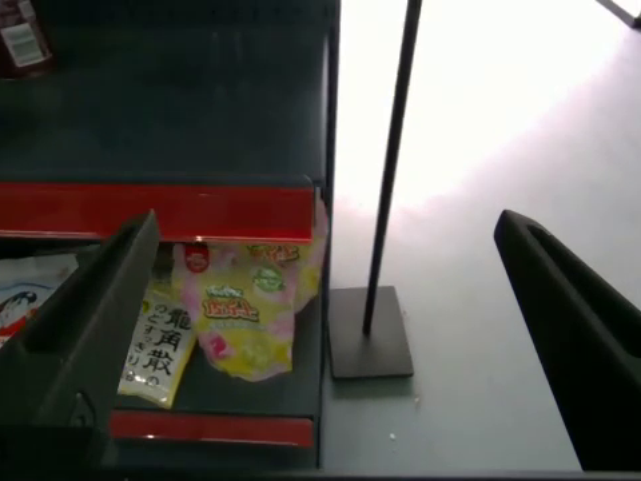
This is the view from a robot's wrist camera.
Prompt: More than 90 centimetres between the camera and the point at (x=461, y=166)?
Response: Yes

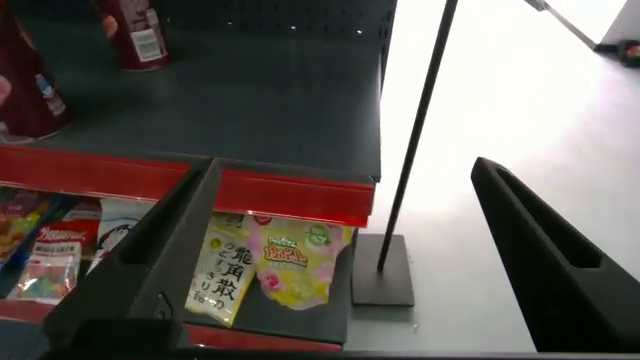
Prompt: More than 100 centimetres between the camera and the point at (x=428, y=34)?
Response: Yes

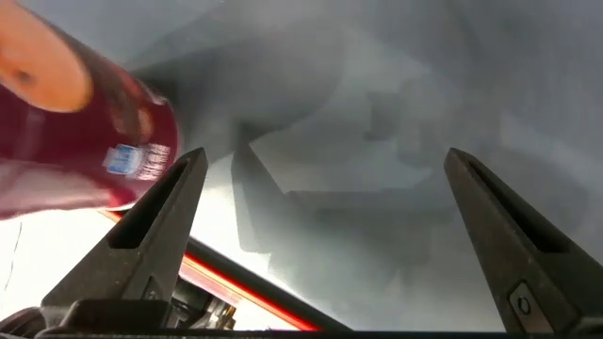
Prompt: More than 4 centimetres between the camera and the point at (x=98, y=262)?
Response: Yes

